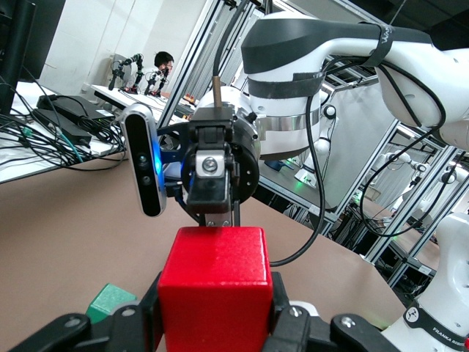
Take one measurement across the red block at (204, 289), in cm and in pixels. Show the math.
Actual size ~ 4.9 cm
Edges: (157, 289), (272, 289)
Size in the image = 272 - 157 = 115 px
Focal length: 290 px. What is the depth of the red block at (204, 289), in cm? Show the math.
Depth = focal length * actual size / size in the image = 290 * 4.9 / 115 = 12.4 cm
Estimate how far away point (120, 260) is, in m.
0.55
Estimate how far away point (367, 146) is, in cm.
232.7
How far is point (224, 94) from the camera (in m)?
0.36
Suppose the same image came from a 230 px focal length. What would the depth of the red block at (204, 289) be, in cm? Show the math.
Depth = focal length * actual size / size in the image = 230 * 4.9 / 115 = 9.8 cm
